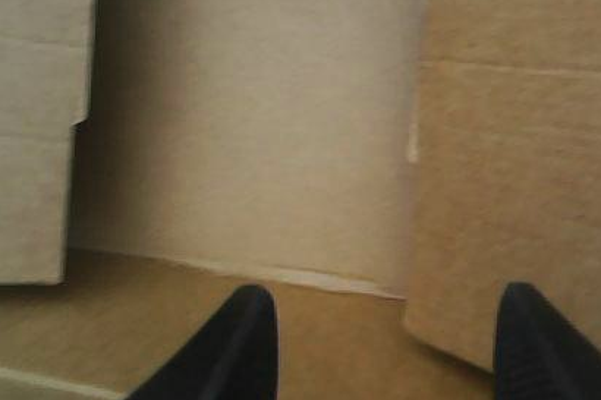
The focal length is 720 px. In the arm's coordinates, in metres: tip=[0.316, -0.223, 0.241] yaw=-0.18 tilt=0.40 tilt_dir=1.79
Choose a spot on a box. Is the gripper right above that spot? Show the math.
Box: pixel (257, 78)
Where the gripper would land: (445, 230)
Error right in the image ~ -0.081 m
Error up in the image ~ 0.062 m
Image right, in the arm's axes = (cos(yaw), sin(yaw)) = (cos(-0.18), sin(-0.18)) = (0.984, -0.179)
Image up, in the arm's axes = (-sin(yaw), cos(yaw)) = (0.179, 0.984)
Move = error right * image right + error up * image up = -0.081 * (0.984, -0.179) + 0.062 * (0.179, 0.984) = (-0.069, 0.076) m
New position = tip + move = (0.316, -0.223) + (-0.069, 0.076) = (0.247, -0.147) m
Length of the move = sqrt((-0.069)**2 + 0.076**2) = 0.103 m
Lined up (within 0.02 m)? 0.103 >= 0.02, so no
